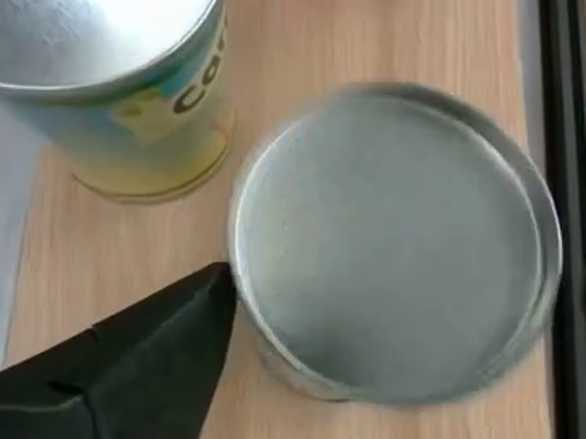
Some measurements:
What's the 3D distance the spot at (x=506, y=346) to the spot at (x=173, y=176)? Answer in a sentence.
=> The 3D distance between the spot at (x=506, y=346) and the spot at (x=173, y=176) comes to 123mm.
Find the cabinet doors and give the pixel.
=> I don't see the cabinet doors anywhere in the frame.
